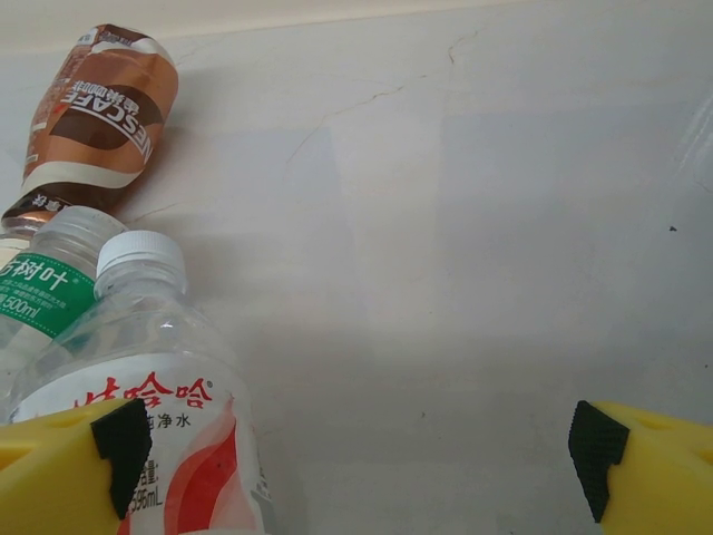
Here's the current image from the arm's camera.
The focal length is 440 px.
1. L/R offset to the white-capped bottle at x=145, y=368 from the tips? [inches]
2.2 inches left
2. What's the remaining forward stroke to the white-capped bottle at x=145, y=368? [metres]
0.019 metres
